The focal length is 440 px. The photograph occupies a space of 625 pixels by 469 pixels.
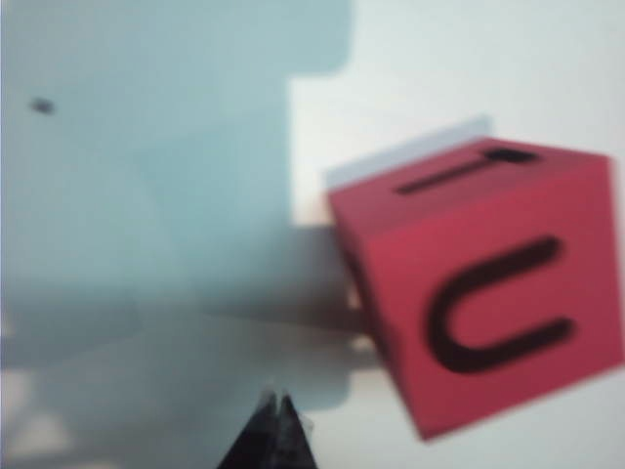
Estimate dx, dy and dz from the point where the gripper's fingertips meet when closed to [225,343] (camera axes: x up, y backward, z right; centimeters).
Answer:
(0.3, -4.2, -2.0)

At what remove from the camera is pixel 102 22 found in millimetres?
110

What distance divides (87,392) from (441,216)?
0.388 ft

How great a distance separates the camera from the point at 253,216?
12.9 cm

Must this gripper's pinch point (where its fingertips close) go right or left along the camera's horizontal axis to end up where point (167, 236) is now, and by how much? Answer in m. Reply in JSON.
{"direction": "left", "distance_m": 0.034}

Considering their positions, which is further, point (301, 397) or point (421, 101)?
point (301, 397)

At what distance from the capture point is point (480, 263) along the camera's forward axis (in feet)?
0.280

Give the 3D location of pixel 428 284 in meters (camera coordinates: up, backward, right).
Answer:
(-0.010, -0.085, 0.021)

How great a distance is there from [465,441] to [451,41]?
13.6 centimetres

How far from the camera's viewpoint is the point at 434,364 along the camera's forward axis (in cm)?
9.1

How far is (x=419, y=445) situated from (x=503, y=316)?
0.304ft

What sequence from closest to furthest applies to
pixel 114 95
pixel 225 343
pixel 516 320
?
1. pixel 516 320
2. pixel 114 95
3. pixel 225 343

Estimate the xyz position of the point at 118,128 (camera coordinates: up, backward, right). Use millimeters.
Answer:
(27, -117, -52)

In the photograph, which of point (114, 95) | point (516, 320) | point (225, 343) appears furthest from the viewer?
point (225, 343)

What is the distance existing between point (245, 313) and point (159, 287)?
0.026 metres

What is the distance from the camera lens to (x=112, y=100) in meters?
0.115

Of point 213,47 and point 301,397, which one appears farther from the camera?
point 301,397

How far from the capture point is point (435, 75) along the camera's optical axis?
12.6 cm

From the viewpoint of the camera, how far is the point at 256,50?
117mm

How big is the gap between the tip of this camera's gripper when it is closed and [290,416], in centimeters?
0.9

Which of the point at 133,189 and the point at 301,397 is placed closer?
the point at 133,189

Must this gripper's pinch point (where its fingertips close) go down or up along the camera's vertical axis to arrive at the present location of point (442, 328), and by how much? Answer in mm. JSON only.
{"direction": "up", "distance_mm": 18}

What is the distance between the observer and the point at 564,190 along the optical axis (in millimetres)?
83

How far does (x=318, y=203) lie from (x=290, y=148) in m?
0.018

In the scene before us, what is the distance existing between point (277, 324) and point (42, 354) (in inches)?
2.69

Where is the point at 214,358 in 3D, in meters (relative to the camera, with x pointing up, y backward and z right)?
(-0.039, -0.139, -0.032)

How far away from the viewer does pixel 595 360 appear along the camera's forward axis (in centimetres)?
9.6
